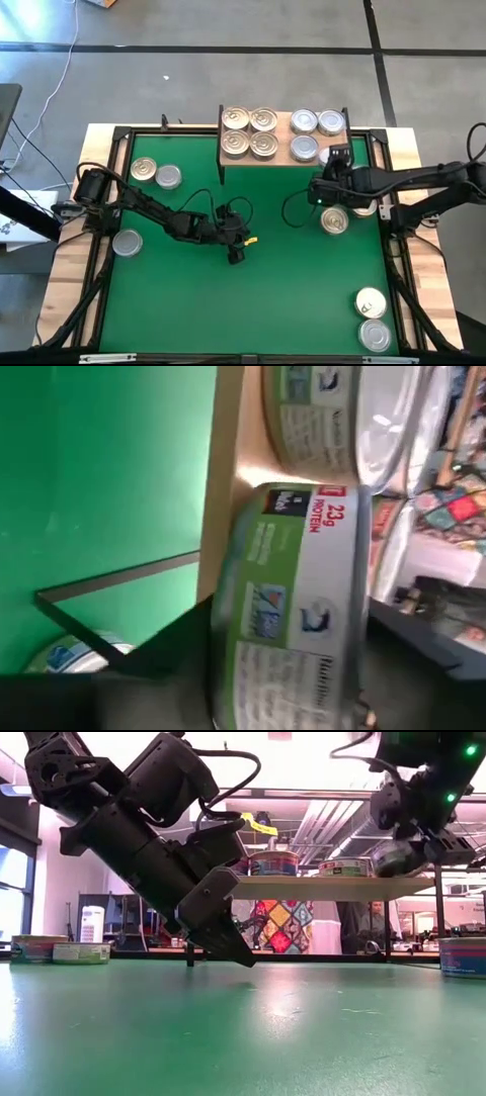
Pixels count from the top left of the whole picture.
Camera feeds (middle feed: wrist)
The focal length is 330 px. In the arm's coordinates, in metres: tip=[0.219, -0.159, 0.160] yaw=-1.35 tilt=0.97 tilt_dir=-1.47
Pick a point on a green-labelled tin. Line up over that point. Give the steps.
Green-labelled tin: at (292, 604)
Spot straight below the gripper: (36, 503)
Offset right in the picture ≈ -0.022 m (measured in the arm's xy plane; from this camera angle, the point appears right of the landing spot)
Offset up in the picture ≈ 0.018 m (measured in the arm's xy plane; from this camera angle, the point appears below the landing spot)
Picture right, in the arm's axes = (cos(yaw), sin(yaw)) = (cos(-1.35), sin(-1.35)) = (0.219, -0.976)
Picture up, in the arm's axes = (-sin(yaw), cos(yaw)) = (0.976, 0.219)
Move = offset right · picture right + offset up · picture up = -0.022 · (0.219, -0.976) + 0.018 · (0.976, 0.219) = (0.013, 0.025) m
Target = tip + move = (0.219, -0.159) + (0.013, 0.025) = (0.232, -0.134) m
Distance to move = √(0.013² + 0.025²) = 0.028 m
Already lined up (within 0.02 m)? 0.028 ≥ 0.02, so no
